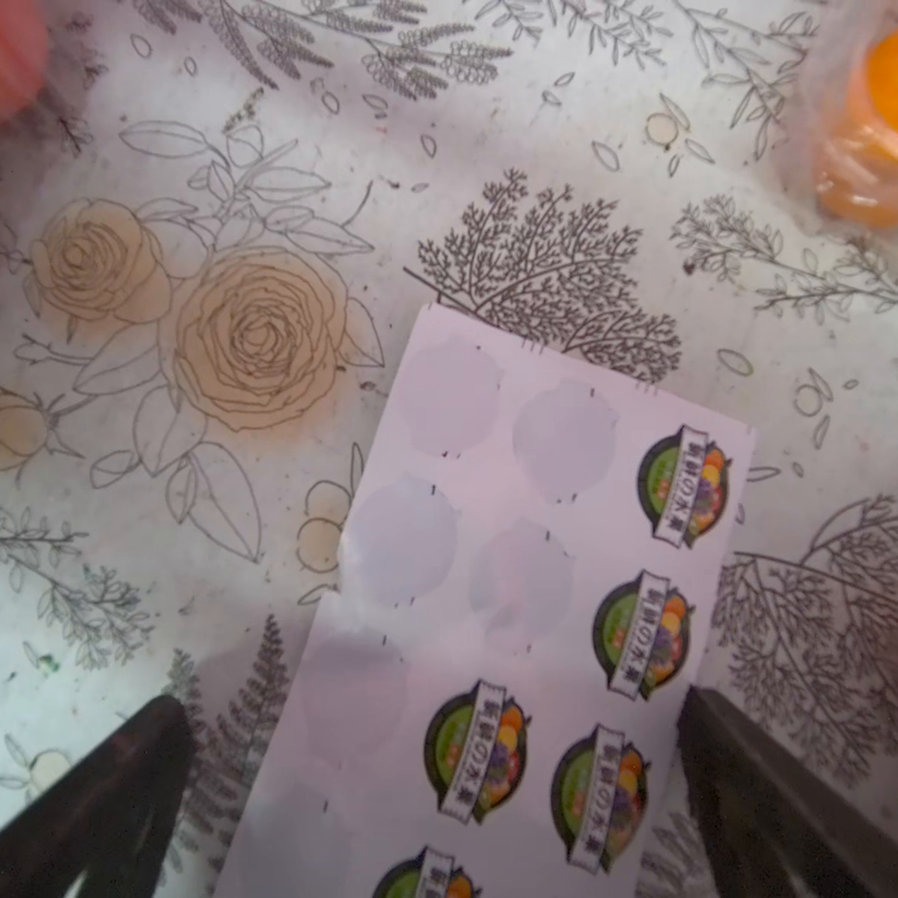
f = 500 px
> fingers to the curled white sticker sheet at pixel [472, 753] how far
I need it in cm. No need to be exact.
1 cm
